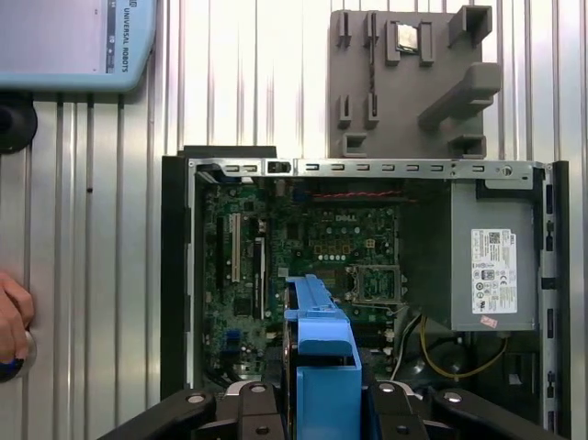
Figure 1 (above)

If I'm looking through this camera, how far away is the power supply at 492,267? roughly 33.3 cm
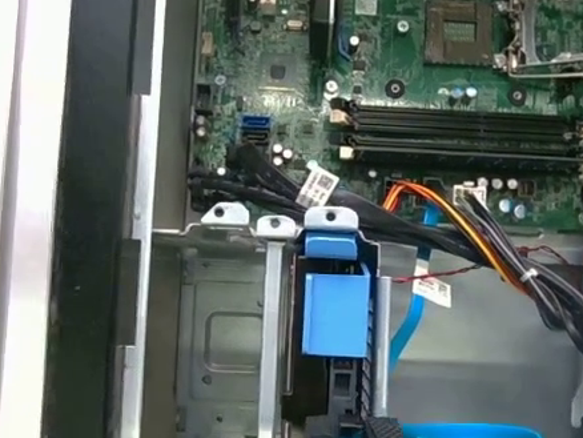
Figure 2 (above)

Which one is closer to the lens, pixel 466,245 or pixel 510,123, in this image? pixel 466,245
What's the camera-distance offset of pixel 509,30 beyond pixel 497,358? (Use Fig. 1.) roughly 9.3 cm
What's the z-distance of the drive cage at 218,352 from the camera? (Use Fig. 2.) roughly 32.0 cm
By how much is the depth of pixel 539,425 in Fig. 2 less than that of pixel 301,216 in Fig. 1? 15.4 cm
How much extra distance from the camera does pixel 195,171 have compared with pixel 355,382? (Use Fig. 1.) roughly 20.2 cm
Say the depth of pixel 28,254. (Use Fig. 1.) roughly 47.6 cm
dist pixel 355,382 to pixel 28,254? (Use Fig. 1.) roughly 51.7 cm
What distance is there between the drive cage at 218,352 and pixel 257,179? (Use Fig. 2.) roughly 11.9 cm
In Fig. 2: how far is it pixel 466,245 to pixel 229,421 roughly 17.4 cm
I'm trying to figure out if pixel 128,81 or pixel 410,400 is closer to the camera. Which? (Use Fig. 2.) pixel 128,81
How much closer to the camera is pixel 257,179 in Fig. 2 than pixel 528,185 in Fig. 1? 5.9 cm
